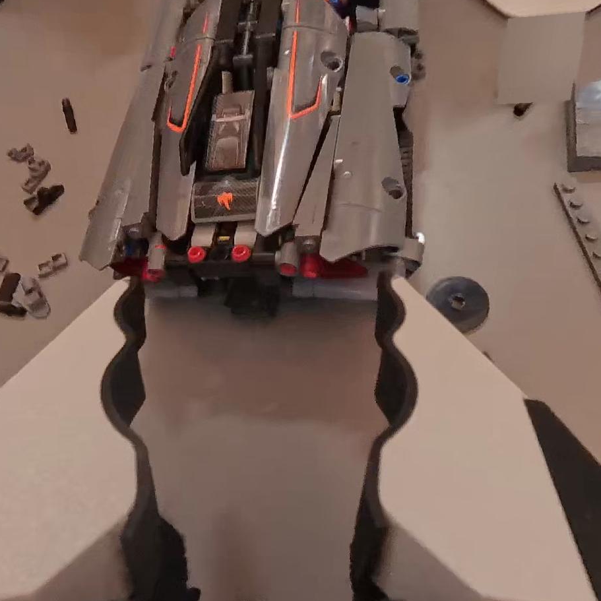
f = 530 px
The camera is separated from the surface at x=159, y=353 by 23.7 centimetres.
The camera is separated from the surface at x=574, y=567 by 6.6 centimetres.
Between the surface at x=176, y=332 and the surface at x=266, y=210, the greater distance from the camera belongs to the surface at x=176, y=332.
The distance from the camera to the surface at x=264, y=522 is 19.7 centimetres.
As the crow flies, the surface at x=574, y=567 to the surface at x=266, y=210 is 13.1 centimetres.
The camera is separated from the surface at x=452, y=216 by 23.8 centimetres.
The camera is separated from the surface at x=582, y=250 by 22.0 centimetres.
